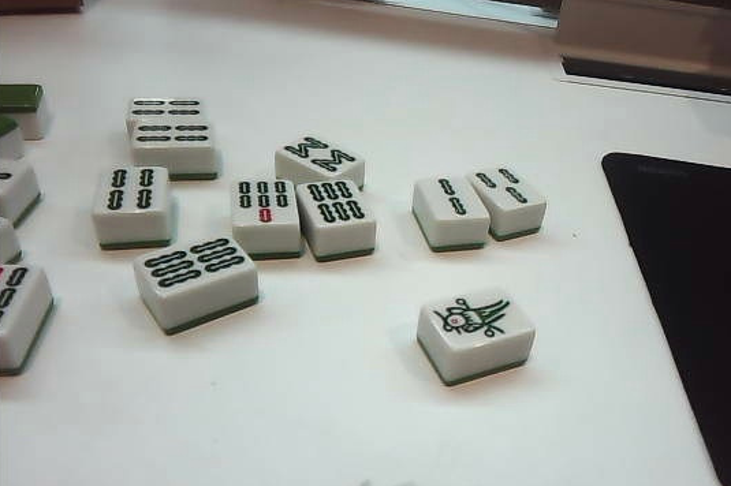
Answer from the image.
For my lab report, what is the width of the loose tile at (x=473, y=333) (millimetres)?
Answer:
The loose tile at (x=473, y=333): about 50 millimetres.
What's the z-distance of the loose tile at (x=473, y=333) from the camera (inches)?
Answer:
10 inches.
